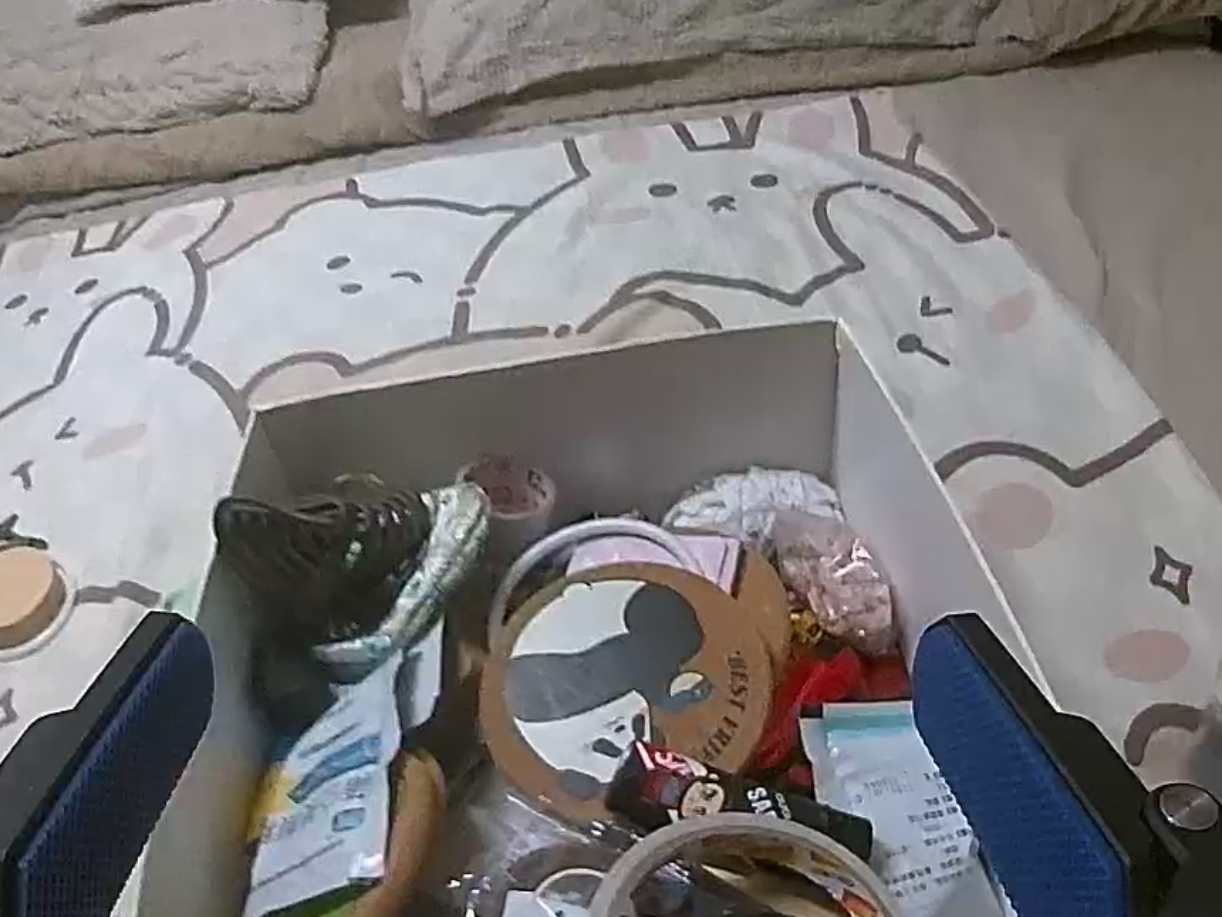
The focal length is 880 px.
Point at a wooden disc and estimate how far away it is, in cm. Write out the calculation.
Position in the image: (625, 651)
Edge pixels: (483, 736), (764, 630)
Apparent span = √((764 - 483)² + (736 - 630)²) = 300 px
True span ≈ 10.0 cm
Depth = focal length · true span / apparent span = 880 · 10.0 / 300 = 29.3 cm
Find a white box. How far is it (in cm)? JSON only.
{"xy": [625, 427], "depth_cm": 38.9}
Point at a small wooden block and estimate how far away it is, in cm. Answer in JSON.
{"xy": [17, 593], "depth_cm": 41.3}
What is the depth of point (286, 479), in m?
0.381
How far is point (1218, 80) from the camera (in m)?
0.772
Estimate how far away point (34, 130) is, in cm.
82.7
